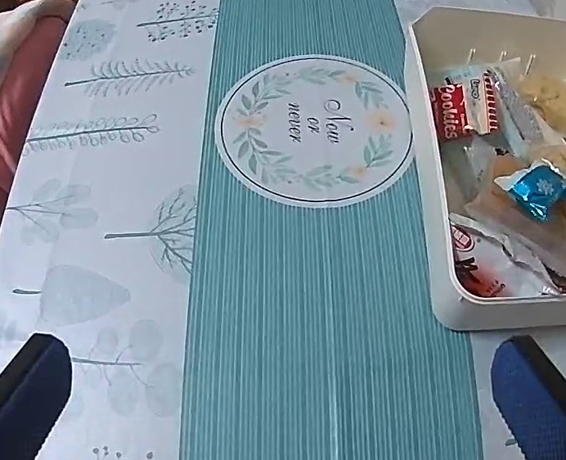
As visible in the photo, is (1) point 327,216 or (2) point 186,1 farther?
(2) point 186,1

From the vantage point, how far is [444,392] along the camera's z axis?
362 millimetres

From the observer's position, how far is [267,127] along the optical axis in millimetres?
496

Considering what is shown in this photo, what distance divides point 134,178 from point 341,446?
0.308m

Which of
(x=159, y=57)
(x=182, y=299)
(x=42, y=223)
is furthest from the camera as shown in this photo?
(x=159, y=57)

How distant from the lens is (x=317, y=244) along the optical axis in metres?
0.431

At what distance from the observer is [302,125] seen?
495mm

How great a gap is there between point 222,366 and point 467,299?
190mm

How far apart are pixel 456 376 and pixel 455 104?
24.4 cm

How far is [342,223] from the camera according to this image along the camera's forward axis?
0.439 m

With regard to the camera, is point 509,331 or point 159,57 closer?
point 509,331

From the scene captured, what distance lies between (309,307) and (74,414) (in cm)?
21.0

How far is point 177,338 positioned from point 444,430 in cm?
22.1

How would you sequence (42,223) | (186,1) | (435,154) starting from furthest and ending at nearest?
(186,1) → (42,223) → (435,154)

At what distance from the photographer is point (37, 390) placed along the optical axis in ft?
0.311

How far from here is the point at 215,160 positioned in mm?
479

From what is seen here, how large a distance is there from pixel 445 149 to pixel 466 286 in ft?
0.544

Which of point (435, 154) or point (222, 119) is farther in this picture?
point (222, 119)

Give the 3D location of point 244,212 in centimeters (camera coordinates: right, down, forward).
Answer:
(-3.5, -1.6, 44.8)

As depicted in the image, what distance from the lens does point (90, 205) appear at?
0.459 metres

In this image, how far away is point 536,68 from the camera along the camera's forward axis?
0.502 meters

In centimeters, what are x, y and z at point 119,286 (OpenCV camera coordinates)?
(-14.1, 4.9, 41.6)

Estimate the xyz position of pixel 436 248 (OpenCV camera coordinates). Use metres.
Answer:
(0.116, 0.015, 0.368)
